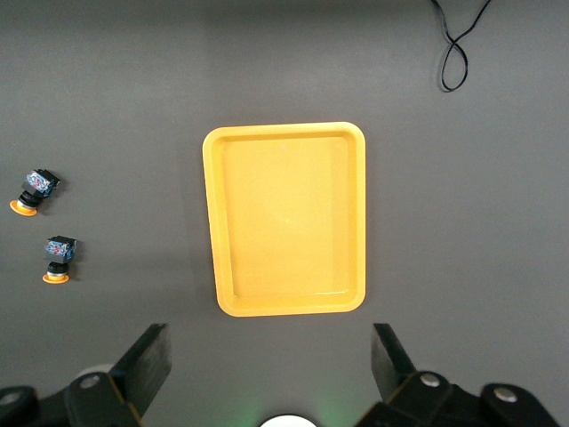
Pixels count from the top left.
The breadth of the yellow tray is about 27.1 cm.
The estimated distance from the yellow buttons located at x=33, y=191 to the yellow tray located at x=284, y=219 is 43.0 cm.
